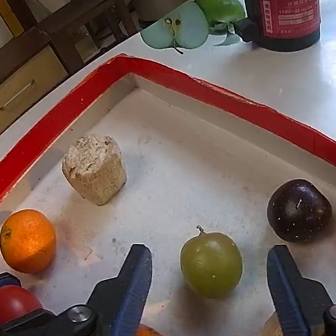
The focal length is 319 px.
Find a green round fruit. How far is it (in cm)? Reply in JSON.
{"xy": [211, 263], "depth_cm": 12.2}
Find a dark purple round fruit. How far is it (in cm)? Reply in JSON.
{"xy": [298, 211], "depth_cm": 12.6}
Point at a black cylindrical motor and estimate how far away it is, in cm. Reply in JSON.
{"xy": [280, 14], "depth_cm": 19.8}
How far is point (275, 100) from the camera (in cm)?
19.9
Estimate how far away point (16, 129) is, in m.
0.21
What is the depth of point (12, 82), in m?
1.34
